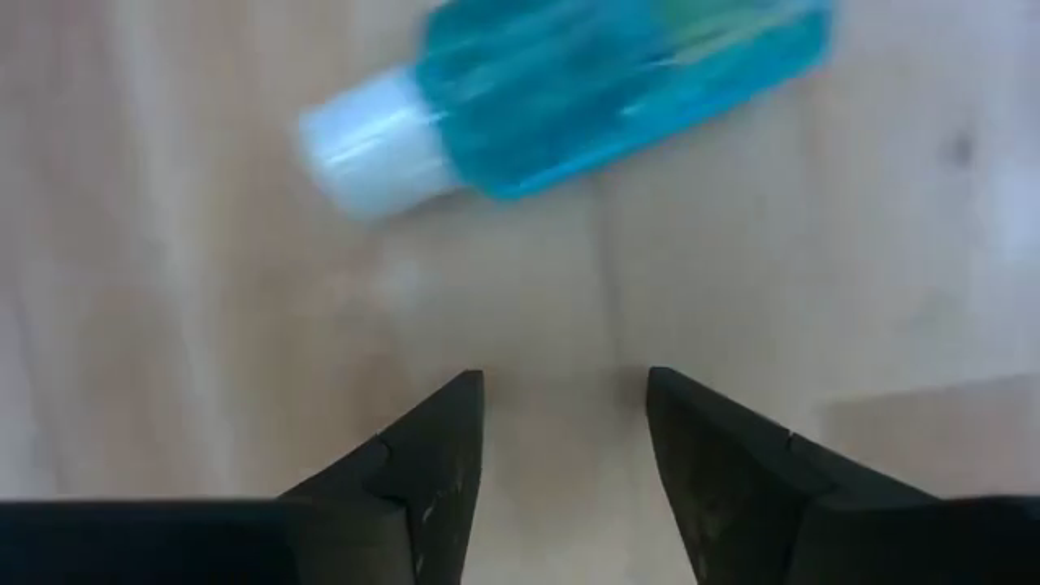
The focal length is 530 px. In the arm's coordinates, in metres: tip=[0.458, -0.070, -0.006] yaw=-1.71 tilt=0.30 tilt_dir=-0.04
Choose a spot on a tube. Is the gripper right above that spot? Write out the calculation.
Tube: pixel (567, 82)
Where the gripper would land: (571, 386)
Offset right in the image ≈ -0.002 m
Offset up in the image ≈ 0.057 m
Image right, in the arm's axes = (cos(yaw), sin(yaw)) = (cos(-1.71), sin(-1.71)) = (-0.139, -0.990)
Image up, in the arm's axes = (-sin(yaw), cos(yaw)) = (0.990, -0.139)
Move = offset right * image right + offset up * image up = -0.002 * (-0.139, -0.990) + 0.057 * (0.990, -0.139) = (0.057, -0.006) m
Target = tip + move = (0.458, -0.070) + (0.057, -0.006) = (0.515, -0.076) m
Length of the move = sqrt(0.057^2 + (-0.006)^2) = 0.057 m
Lined up (within 0.02 m)? 0.057 >= 0.02, so no
